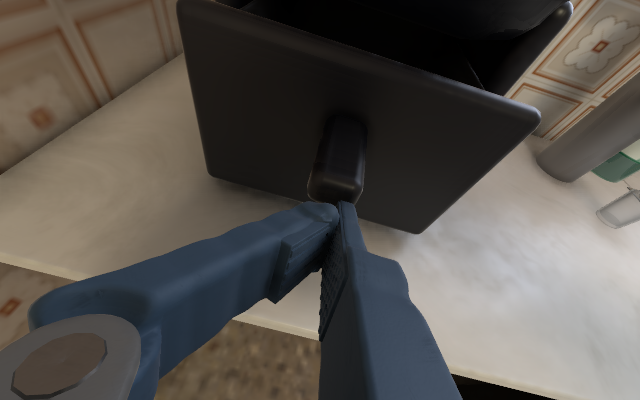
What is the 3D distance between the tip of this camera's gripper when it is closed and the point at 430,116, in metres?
0.10

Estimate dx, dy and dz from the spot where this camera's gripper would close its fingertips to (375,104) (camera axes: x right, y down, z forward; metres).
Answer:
(0.033, -0.080, 0.022)

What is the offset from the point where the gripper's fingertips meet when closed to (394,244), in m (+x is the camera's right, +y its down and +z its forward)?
(0.081, 0.038, 0.135)

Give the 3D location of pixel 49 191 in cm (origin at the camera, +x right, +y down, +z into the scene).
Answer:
(-25.5, -0.8, 22.7)

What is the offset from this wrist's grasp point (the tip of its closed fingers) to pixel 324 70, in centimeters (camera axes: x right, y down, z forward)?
(-0.3, -9.7, 1.1)

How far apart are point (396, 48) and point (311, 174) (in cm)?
30.1

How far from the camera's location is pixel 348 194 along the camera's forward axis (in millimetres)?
134

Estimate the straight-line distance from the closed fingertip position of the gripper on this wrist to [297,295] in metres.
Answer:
0.11

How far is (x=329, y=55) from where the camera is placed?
0.490 ft

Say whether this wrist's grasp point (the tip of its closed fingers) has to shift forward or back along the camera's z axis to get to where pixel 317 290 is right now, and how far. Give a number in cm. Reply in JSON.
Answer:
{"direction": "forward", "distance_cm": 8.3}

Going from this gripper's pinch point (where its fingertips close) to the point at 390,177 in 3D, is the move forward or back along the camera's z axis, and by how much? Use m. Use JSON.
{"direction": "forward", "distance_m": 0.070}

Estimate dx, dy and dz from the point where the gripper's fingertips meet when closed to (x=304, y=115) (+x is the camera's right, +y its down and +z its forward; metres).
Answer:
(-0.017, -0.078, 0.038)

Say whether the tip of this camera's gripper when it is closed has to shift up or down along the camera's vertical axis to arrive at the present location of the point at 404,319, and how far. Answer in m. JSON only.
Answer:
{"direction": "down", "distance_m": 0.017}

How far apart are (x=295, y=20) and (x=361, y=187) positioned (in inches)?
12.29

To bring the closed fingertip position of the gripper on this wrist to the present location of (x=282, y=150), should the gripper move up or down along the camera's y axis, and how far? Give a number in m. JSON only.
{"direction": "up", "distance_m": 0.057}

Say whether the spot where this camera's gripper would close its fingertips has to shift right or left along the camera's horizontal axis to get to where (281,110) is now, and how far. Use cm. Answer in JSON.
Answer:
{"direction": "left", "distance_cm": 3.5}

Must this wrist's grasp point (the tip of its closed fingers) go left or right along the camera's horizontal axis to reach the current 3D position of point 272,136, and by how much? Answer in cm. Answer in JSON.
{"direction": "left", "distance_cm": 4.5}

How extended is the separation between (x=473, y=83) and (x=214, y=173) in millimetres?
260

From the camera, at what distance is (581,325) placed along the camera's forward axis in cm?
26.9

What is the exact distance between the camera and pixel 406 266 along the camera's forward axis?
26.5 cm
